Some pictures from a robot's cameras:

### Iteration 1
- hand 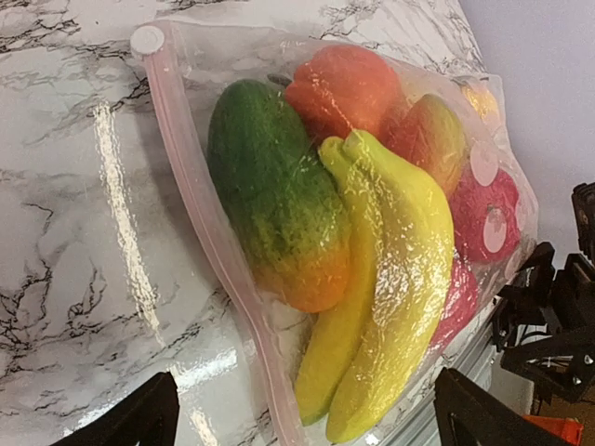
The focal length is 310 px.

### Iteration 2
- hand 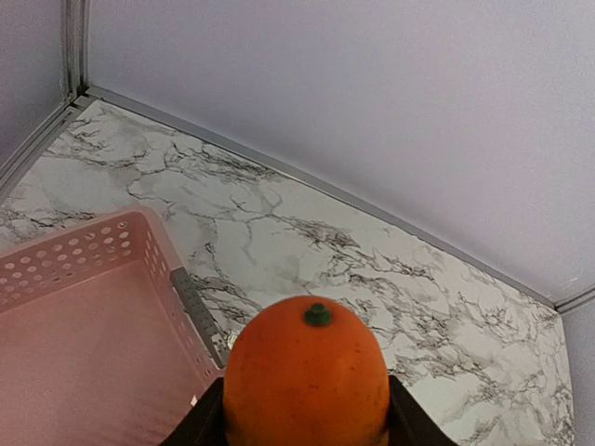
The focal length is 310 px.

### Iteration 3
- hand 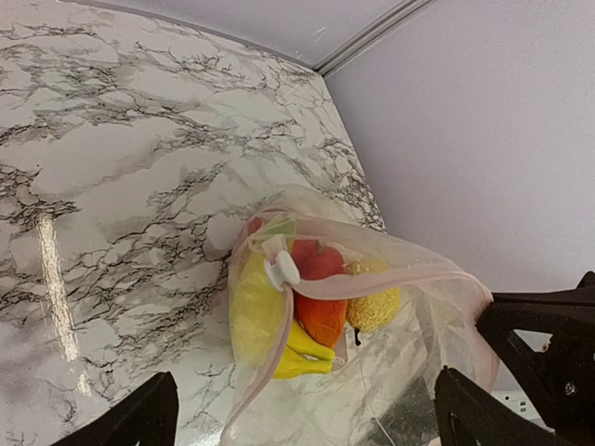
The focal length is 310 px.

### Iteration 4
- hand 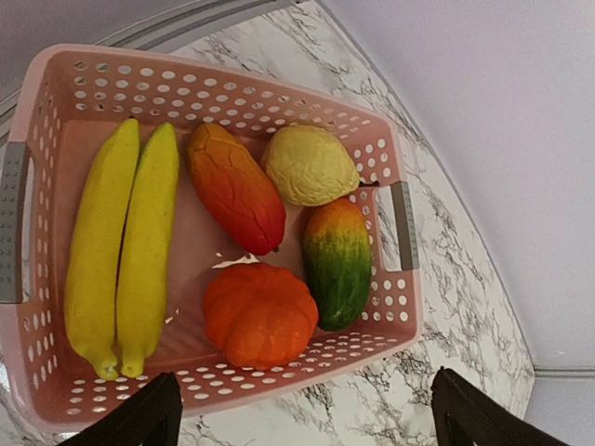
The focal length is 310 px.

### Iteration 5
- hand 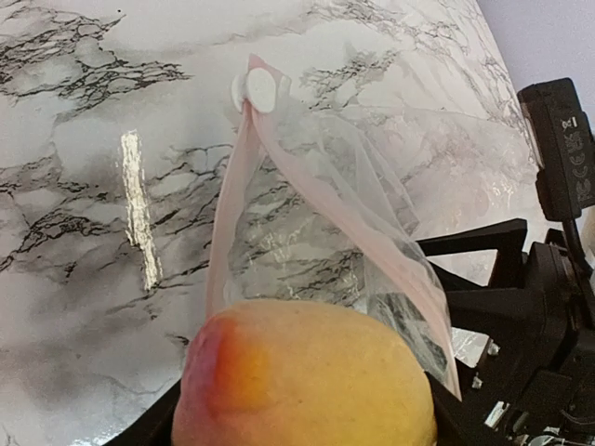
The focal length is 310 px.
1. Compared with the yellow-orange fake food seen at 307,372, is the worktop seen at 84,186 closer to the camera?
nope
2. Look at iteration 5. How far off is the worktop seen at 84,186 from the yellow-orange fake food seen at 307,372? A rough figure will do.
around 125 mm
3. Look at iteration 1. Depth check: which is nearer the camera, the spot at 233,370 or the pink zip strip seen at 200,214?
the pink zip strip seen at 200,214
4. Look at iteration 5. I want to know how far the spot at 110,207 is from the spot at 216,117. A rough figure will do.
around 71 mm
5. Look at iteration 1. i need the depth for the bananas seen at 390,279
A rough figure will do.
around 138 mm
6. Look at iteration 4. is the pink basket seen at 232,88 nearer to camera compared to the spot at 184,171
yep
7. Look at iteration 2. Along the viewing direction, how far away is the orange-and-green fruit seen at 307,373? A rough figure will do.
around 66 mm
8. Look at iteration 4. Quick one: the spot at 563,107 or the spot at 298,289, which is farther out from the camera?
the spot at 563,107
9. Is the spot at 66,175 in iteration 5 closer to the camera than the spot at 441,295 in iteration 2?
yep
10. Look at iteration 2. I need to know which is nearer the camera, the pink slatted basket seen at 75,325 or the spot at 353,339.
the spot at 353,339
